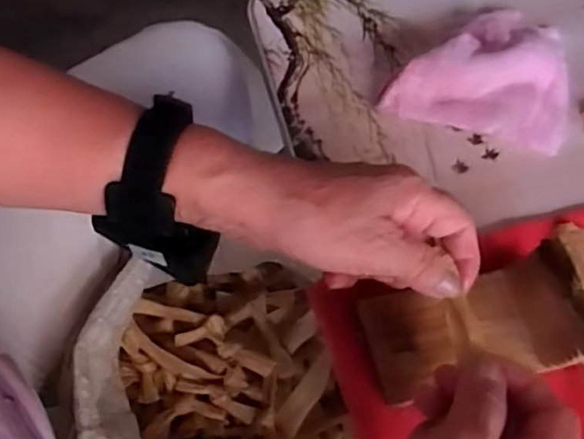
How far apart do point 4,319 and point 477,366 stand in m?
0.32

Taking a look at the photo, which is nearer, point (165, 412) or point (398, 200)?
point (398, 200)

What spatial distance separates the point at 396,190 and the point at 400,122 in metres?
0.14

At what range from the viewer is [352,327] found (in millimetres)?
373

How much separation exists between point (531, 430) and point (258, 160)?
168 millimetres

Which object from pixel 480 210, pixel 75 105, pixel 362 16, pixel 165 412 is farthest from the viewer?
pixel 165 412

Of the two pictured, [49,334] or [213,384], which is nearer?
[49,334]

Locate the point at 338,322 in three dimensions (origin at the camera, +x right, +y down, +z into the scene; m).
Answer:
(0.027, 0.062, 0.376)

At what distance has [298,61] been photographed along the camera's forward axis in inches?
17.61

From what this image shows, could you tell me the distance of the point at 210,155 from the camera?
11.25 inches

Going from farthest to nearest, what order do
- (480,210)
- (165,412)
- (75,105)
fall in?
(165,412) → (480,210) → (75,105)

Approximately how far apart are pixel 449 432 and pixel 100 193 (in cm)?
19.0

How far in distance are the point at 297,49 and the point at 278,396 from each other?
0.34 m

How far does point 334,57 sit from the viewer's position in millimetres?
452

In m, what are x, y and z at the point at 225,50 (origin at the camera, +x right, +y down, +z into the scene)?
(-0.050, -0.127, 0.463)

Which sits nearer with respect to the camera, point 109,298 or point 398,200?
point 398,200

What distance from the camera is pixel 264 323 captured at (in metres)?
0.61

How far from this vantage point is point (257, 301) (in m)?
0.61

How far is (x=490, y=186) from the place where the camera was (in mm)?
422

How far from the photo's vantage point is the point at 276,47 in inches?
17.74

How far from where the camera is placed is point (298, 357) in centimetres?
63.8

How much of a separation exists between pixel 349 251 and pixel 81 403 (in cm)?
23.6

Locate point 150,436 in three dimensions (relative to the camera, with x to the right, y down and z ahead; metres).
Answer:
(-0.131, 0.199, 0.563)
